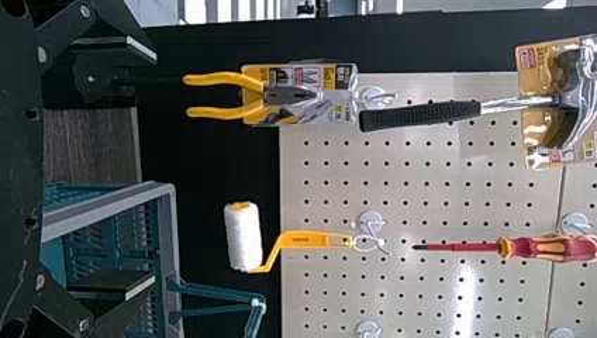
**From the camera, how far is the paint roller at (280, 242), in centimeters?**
39 cm

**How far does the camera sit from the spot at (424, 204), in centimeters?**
44 cm

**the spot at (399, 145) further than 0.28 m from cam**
yes

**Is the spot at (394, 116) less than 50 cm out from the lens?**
yes

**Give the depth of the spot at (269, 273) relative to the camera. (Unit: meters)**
0.52 m

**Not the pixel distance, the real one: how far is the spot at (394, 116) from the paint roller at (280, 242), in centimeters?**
21 cm

